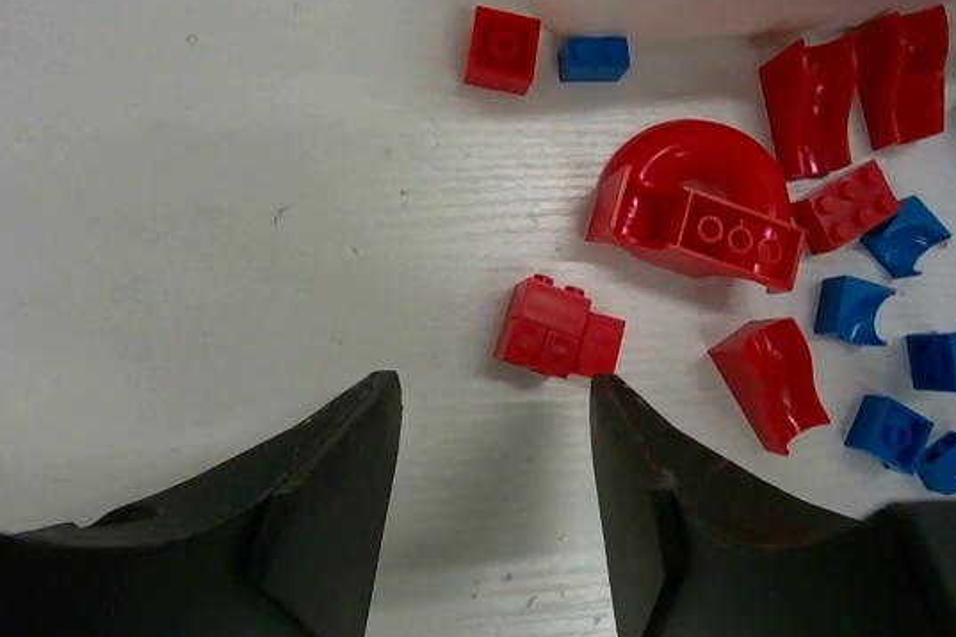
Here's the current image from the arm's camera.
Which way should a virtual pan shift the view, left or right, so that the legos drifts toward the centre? right
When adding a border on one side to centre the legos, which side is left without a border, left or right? left
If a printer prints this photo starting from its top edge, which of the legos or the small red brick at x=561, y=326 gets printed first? the legos
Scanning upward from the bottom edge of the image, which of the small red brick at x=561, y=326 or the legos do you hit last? the legos
